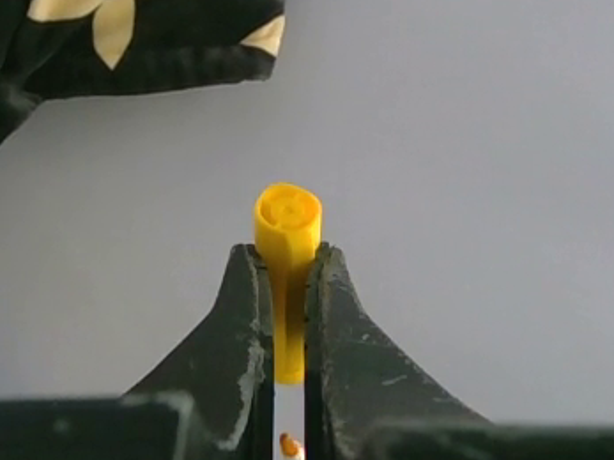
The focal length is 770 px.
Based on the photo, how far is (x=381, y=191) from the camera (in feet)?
2.747

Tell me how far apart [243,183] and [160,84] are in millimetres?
172

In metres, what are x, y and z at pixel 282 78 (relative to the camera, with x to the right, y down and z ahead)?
(-0.028, -0.166, 0.827)

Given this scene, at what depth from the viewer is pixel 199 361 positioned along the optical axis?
0.094 meters

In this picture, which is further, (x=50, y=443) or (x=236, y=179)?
(x=236, y=179)

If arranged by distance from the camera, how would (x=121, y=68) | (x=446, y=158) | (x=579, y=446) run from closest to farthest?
(x=579, y=446), (x=121, y=68), (x=446, y=158)

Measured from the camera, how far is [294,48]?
822mm

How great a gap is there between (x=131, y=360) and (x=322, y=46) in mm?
408

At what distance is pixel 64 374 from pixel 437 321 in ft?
1.381

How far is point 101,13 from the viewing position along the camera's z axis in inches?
26.13

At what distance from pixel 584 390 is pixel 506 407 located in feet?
0.283

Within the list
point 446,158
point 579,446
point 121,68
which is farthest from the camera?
point 446,158

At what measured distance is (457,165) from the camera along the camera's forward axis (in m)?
0.831

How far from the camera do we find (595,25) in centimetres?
80.8

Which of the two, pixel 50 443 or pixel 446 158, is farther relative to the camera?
pixel 446 158

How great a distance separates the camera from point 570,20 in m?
0.808

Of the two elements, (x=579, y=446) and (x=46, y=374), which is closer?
(x=579, y=446)

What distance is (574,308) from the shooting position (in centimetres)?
84.5

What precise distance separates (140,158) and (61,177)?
9.3cm

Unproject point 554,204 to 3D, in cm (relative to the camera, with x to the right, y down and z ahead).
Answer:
(26.7, -2.9, 83.2)

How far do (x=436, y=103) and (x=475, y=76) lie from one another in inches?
1.99

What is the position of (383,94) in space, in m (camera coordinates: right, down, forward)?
(0.082, -0.148, 0.825)

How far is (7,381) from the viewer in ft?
2.850
